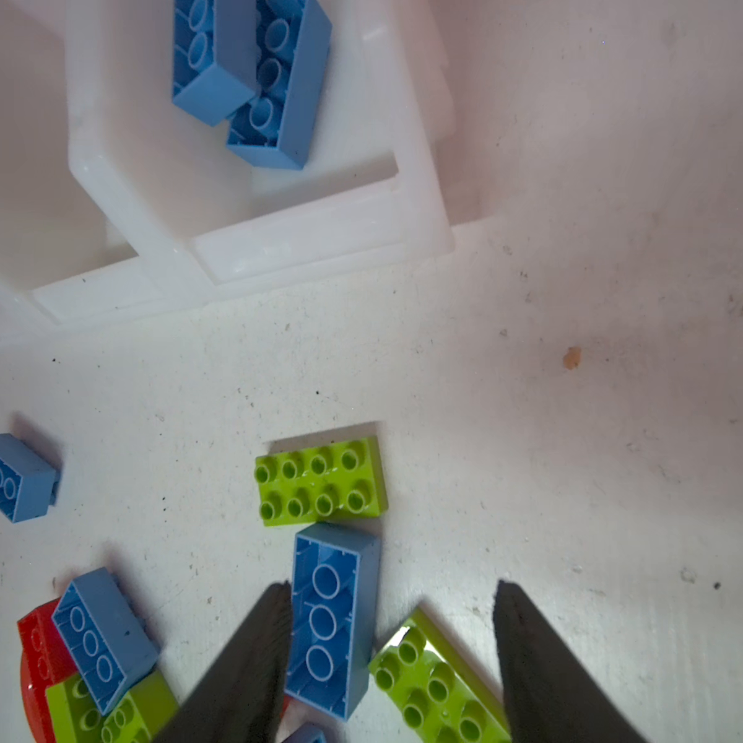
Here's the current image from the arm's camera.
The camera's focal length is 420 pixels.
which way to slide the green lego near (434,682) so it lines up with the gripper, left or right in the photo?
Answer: Left
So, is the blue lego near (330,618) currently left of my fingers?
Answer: Yes
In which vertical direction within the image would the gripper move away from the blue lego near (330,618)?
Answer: Up
